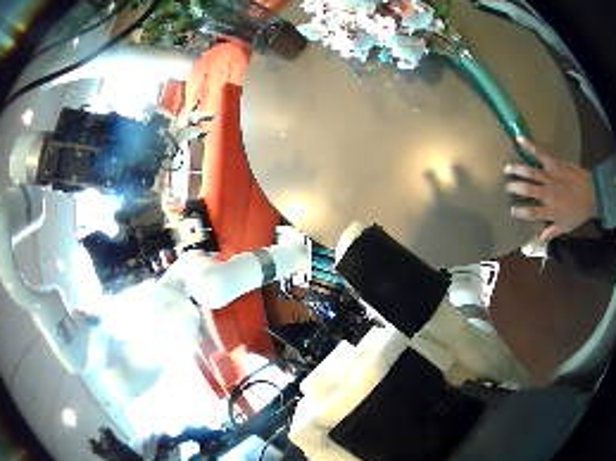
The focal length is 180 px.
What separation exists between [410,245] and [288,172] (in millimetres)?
320

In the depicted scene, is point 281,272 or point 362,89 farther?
point 281,272

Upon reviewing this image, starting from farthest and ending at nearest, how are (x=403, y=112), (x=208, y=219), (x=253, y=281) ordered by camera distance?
(x=208, y=219) > (x=253, y=281) > (x=403, y=112)

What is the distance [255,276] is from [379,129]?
0.401 m

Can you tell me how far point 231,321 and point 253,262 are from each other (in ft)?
4.861

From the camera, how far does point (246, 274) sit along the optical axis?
38.0 centimetres

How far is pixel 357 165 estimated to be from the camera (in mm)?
332

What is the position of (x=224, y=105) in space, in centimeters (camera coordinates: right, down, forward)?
(-45.4, -70.5, 82.4)

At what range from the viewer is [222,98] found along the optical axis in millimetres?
810

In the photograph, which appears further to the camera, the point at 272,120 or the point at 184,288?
the point at 272,120

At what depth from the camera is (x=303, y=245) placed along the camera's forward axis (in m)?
0.526

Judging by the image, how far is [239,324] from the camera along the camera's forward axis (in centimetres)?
155.9

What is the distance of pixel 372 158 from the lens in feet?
1.024

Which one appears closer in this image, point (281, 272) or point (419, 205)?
point (419, 205)

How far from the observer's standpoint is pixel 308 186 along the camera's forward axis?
41.1cm

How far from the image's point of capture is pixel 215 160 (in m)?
0.918

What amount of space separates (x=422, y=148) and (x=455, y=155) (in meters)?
0.057

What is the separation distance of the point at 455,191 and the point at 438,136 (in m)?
0.093

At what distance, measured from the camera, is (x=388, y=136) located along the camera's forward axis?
0.939 ft

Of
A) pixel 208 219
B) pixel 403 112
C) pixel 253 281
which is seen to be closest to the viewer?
pixel 403 112

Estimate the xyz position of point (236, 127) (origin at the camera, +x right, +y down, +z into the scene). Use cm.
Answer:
(-40.1, -59.8, 90.5)

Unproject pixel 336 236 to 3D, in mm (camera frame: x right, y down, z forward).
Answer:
(61, 12, 384)

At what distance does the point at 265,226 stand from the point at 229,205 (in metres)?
0.366
